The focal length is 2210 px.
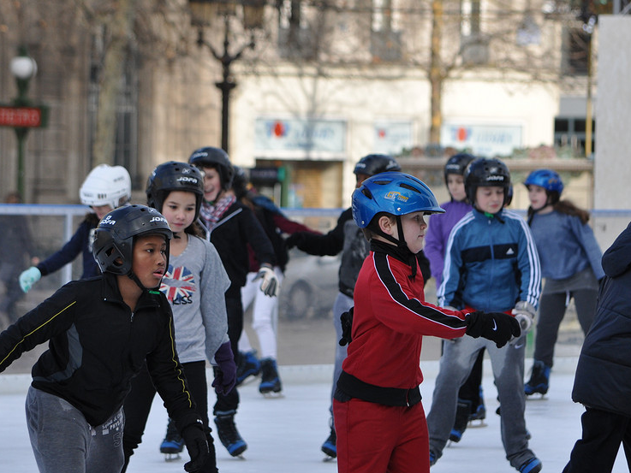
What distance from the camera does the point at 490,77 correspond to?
189ft

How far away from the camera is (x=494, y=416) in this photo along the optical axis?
1610 cm

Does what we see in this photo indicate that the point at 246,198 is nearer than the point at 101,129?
Yes

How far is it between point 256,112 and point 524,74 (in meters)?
7.05

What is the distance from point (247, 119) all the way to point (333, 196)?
342 centimetres

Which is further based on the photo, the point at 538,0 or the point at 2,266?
the point at 538,0

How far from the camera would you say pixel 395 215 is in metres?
7.99

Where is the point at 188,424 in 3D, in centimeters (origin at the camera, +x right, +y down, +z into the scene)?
(-44, 65, 762)

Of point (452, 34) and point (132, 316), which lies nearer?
point (132, 316)

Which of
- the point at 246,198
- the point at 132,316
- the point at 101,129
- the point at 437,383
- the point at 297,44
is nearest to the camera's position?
the point at 132,316

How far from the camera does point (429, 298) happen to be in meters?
20.4

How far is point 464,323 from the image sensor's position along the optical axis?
765 centimetres

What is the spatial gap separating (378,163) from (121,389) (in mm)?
5381

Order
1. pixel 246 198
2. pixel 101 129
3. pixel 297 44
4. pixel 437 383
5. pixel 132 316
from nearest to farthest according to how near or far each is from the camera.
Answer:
pixel 132 316, pixel 437 383, pixel 246 198, pixel 101 129, pixel 297 44

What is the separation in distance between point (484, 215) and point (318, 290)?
8.09 meters

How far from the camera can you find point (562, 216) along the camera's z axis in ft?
57.2

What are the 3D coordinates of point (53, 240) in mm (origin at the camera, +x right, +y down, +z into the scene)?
(-2193, 36, 18494)

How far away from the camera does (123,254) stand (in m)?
7.47

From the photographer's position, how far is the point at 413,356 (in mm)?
8080

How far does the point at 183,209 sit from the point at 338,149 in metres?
46.2

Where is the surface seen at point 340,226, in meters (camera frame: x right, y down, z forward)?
(0.15, -0.06, 13.36)

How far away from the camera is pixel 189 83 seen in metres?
53.7

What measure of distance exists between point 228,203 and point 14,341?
20.7ft
